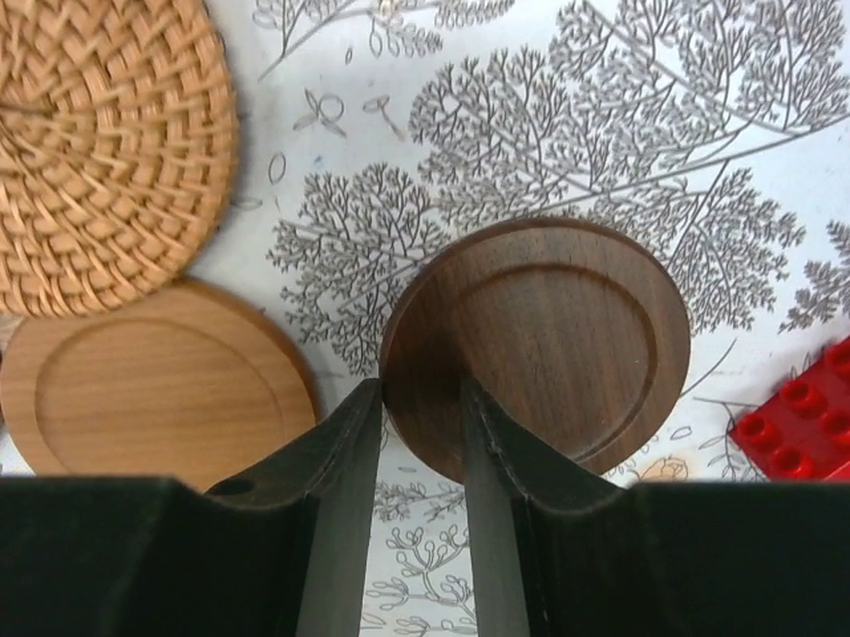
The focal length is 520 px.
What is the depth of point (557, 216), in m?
0.137
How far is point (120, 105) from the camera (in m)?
0.117
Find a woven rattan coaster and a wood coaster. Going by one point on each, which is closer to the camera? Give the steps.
Woven rattan coaster: pixel (120, 106), depth ≈ 11.8 cm
Wood coaster: pixel (553, 311), depth ≈ 14.3 cm
Compare the depths: 11.8 < 14.3
Closer: woven rattan coaster
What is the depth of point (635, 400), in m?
0.158
